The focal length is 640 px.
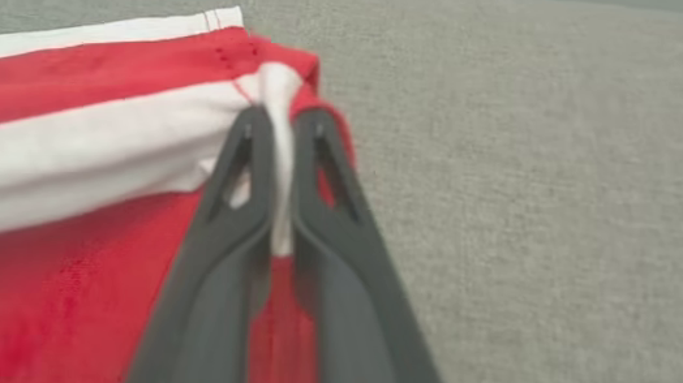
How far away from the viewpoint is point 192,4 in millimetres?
291

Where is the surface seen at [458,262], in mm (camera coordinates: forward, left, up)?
(212, -36, -22)

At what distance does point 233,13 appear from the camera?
0.283 metres

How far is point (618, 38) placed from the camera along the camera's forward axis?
0.295 meters

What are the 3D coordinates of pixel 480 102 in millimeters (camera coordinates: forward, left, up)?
(257, -55, 36)

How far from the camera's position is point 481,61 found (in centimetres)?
27.4

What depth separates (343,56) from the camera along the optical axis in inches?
10.59

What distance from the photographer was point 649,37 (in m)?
0.300

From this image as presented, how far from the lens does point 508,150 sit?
0.242 meters

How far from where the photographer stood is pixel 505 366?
0.637 feet

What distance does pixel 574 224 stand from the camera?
0.224m

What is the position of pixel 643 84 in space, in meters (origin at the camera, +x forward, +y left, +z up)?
(0.270, -0.125, 0.045)
